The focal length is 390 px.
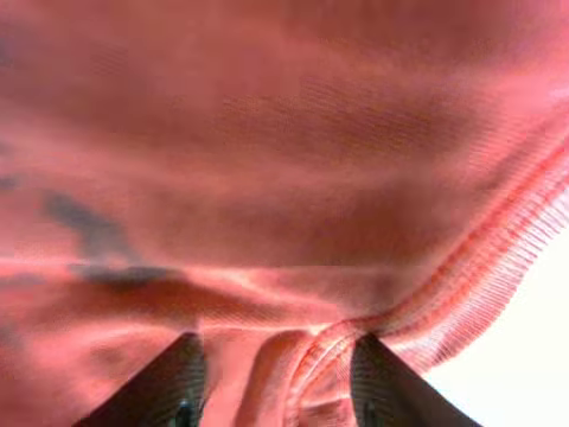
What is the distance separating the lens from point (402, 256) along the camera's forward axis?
3.64 inches

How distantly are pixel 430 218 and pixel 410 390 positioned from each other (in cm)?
4.0

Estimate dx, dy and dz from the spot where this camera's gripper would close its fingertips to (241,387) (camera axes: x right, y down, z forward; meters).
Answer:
(-0.010, 0.013, 0.011)

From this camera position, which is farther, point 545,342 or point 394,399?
point 545,342

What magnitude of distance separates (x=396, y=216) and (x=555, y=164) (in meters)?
0.03

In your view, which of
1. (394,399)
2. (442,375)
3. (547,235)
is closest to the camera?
(394,399)

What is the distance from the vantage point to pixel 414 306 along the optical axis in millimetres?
95

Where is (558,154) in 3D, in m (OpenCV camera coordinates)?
(0.058, -0.012, 0.081)

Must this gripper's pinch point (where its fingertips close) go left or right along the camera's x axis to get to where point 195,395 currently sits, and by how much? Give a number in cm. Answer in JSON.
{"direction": "left", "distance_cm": 1.8}

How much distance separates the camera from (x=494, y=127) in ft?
0.26

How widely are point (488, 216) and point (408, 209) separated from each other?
1.9 centimetres

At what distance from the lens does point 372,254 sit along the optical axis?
0.303ft

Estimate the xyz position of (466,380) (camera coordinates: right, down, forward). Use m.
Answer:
(0.052, 0.048, 0.111)

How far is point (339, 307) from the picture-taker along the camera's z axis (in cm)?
9.5

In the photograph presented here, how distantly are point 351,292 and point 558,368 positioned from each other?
62 millimetres

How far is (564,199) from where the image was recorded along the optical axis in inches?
3.35

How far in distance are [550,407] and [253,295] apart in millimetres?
93

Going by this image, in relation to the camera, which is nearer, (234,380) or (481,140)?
(481,140)

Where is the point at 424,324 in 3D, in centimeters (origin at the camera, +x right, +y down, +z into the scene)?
(3.5, 2.7, 9.5)

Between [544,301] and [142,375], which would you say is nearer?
[142,375]

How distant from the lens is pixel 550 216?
8.7 cm

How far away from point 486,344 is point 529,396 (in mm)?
25

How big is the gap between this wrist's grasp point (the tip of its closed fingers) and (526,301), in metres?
0.06

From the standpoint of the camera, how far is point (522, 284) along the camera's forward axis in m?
0.09

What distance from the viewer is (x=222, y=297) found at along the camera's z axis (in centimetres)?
9.7

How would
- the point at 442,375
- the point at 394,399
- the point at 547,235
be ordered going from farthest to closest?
the point at 442,375, the point at 547,235, the point at 394,399
